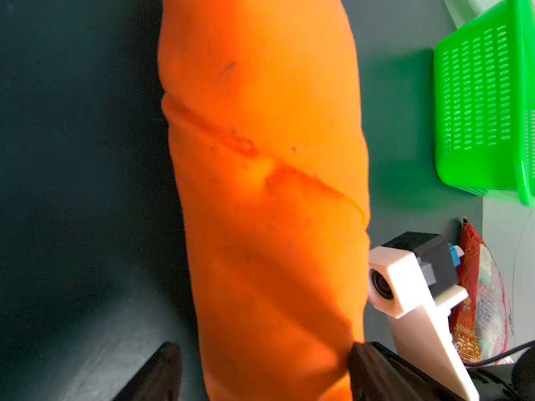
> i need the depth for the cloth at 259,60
The camera is separated from the cloth at 259,60 by 0.075 m.
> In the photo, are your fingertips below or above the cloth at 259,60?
In the photo, the fingertips are below the cloth at 259,60.
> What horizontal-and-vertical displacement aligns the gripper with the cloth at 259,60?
To aim the arm at the cloth at 259,60, jog it 0.003 m to the left and 0.090 m up.
